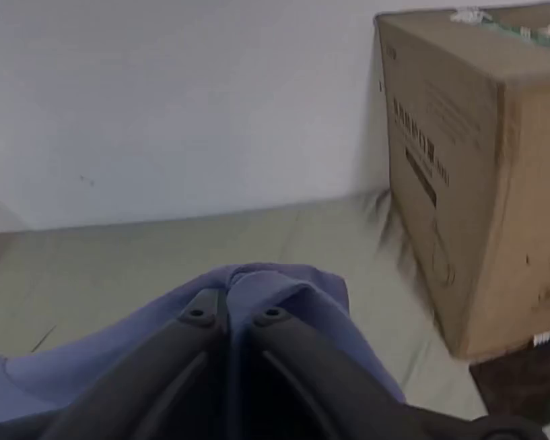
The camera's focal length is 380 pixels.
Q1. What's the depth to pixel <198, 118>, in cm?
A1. approximately 101.2 centimeters

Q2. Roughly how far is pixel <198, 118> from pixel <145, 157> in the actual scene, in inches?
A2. approximately 8.4 inches

